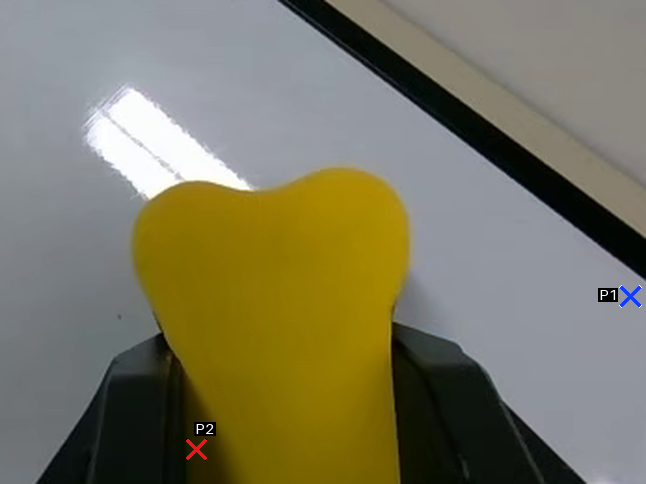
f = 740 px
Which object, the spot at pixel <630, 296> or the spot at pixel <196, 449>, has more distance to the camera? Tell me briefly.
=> The spot at pixel <630, 296> is further.
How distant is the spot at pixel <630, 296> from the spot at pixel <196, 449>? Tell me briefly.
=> Best guess: 2.6 inches.
